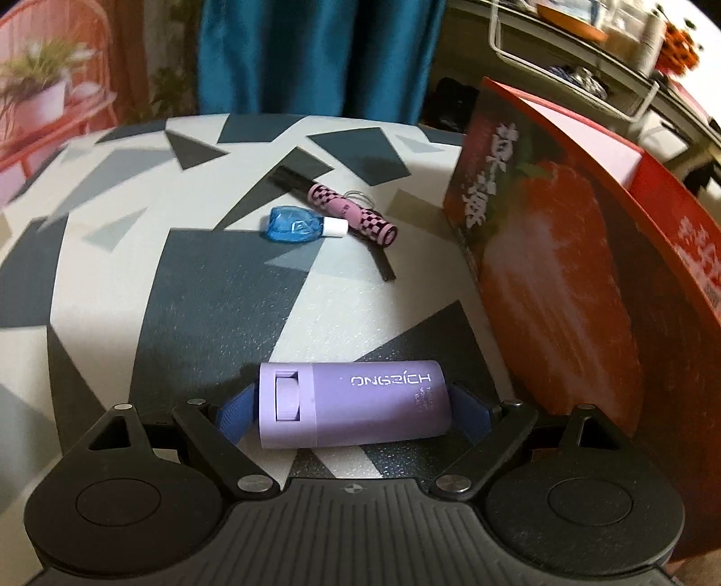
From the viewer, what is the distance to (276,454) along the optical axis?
141mm

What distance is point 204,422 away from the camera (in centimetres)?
8.3

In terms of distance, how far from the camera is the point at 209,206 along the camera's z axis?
244 millimetres

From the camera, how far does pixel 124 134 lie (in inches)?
12.84

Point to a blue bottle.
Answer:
(293, 224)

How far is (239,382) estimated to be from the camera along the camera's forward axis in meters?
0.16

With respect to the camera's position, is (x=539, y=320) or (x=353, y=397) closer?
(x=353, y=397)

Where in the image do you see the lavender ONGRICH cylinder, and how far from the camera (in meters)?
(351, 404), 0.133 meters

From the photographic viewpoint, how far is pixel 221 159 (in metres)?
0.29

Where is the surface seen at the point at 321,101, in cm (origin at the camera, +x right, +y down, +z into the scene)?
(-4.4, -28.1, 40.4)

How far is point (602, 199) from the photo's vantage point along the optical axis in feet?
0.36

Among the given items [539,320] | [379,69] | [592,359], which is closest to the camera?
[592,359]

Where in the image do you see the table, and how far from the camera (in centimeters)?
(112, 269), 19.0 centimeters

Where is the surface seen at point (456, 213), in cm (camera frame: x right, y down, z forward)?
(8.3, -7.6, 26.1)

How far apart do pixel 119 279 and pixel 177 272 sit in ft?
0.14

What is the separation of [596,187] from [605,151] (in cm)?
20.5

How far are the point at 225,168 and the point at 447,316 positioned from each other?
0.779ft

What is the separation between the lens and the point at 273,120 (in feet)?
1.23

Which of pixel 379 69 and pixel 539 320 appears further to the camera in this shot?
pixel 379 69

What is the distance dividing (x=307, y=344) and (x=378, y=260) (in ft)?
0.28
